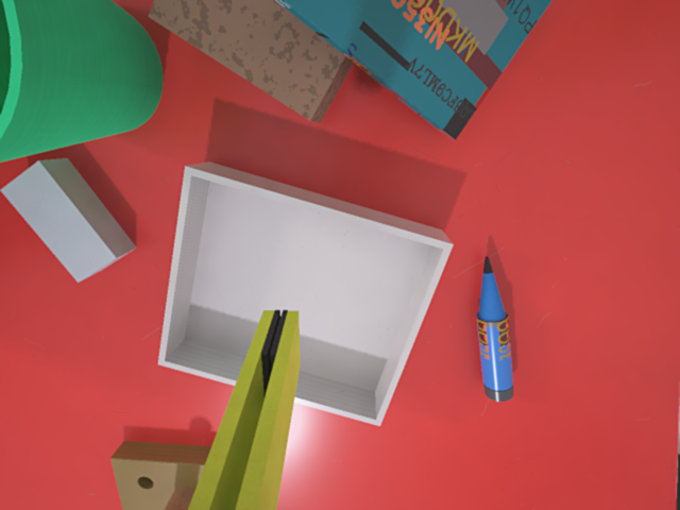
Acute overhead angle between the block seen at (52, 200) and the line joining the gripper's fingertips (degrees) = 58
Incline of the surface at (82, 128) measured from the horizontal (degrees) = 82
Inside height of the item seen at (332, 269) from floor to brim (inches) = 1
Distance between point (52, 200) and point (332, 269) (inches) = 6
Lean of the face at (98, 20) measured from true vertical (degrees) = 8
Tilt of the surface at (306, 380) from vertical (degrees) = 0
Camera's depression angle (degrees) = 71
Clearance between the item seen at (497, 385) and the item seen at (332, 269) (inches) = 1
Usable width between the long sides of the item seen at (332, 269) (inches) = 4
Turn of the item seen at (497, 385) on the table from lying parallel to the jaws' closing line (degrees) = 77
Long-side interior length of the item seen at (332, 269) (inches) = 5
